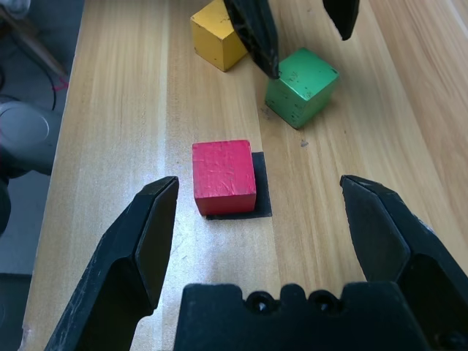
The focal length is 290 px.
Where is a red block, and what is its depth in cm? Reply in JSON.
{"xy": [224, 189], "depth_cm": 17.9}
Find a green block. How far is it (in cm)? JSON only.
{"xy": [303, 89], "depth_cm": 21.0}
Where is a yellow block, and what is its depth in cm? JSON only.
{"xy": [218, 44], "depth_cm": 24.3}
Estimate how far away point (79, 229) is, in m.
0.21
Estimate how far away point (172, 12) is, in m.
0.30
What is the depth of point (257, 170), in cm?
22.6
